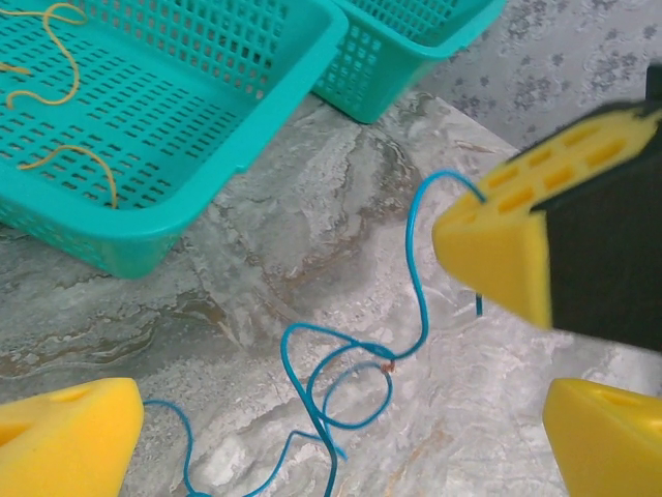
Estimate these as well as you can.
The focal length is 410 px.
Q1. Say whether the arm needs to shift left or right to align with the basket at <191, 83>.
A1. Left

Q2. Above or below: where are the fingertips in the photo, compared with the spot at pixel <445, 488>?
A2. Above

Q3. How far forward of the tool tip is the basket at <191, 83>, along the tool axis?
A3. 313 mm

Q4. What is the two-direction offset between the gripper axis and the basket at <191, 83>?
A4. Left: 132 mm; up: 50 mm

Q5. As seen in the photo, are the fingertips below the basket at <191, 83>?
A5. Yes

